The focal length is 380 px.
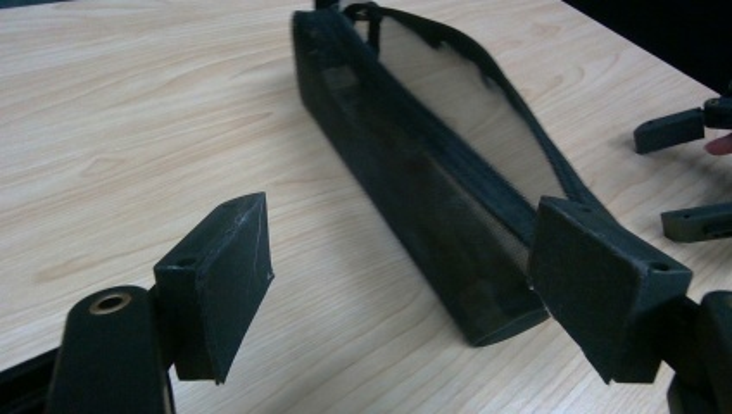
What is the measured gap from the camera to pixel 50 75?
24.7 cm

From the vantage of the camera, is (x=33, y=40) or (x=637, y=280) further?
(x=33, y=40)

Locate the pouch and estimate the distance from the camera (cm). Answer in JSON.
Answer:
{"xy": [406, 173], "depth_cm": 16.9}

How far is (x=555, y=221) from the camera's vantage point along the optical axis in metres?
0.089

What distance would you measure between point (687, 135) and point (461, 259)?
0.747 ft

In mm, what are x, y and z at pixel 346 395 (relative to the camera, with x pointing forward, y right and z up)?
(155, -8, -78)

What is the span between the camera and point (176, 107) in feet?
0.801

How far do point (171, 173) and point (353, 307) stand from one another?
128 mm

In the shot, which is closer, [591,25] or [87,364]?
[87,364]

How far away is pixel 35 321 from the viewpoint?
0.513 ft

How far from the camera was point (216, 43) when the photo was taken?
293mm

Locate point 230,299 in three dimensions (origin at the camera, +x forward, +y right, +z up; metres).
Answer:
(0.078, -0.028, -0.019)

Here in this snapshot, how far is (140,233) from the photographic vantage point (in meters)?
0.186

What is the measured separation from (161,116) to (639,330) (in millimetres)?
260

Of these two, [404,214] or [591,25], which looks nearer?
[404,214]

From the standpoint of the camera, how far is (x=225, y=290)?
0.075 metres

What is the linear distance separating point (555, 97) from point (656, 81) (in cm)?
12.5

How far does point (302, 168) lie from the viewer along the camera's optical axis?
22.7 cm
